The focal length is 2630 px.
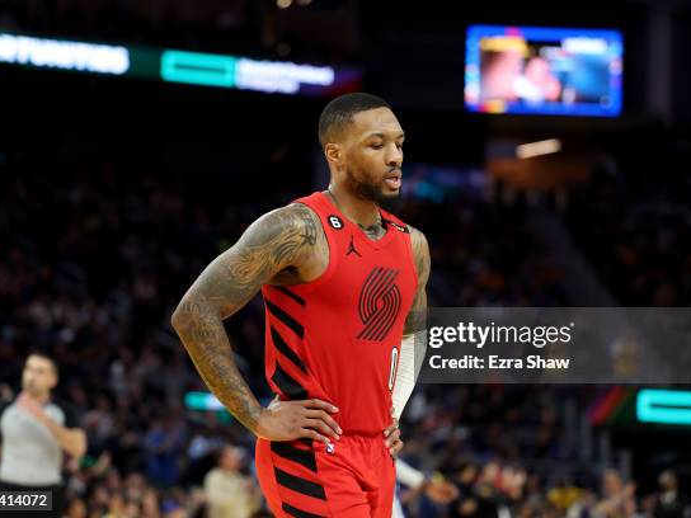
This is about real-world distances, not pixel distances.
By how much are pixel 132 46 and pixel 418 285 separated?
3633 centimetres

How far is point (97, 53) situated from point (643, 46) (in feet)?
74.6

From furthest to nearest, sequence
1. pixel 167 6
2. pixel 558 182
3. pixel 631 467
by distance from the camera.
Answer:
pixel 558 182 → pixel 167 6 → pixel 631 467

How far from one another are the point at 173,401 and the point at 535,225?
23623mm

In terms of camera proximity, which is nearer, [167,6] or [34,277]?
[34,277]

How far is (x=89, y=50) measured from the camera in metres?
44.7

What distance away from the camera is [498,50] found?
58.7m

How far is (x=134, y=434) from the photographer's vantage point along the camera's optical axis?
3073cm

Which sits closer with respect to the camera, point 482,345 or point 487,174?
point 482,345

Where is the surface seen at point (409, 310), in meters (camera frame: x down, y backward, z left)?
(0.19, -9.91, -0.24)

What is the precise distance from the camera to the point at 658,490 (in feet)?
133

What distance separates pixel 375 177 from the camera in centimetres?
917

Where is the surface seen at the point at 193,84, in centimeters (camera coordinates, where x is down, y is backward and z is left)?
(-315, -4740, 274)

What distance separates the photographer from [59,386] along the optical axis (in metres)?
32.4

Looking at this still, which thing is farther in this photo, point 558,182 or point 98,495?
point 558,182

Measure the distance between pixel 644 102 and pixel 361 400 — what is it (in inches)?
2195

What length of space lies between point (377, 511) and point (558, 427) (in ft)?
113

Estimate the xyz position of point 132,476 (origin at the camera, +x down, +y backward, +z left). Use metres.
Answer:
(2.23, -26.94, 2.18)

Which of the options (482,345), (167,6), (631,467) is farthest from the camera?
(167,6)

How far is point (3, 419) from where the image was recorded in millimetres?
17046

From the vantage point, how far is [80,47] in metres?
44.6

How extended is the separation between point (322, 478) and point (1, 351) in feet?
78.8

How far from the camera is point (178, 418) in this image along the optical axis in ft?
107
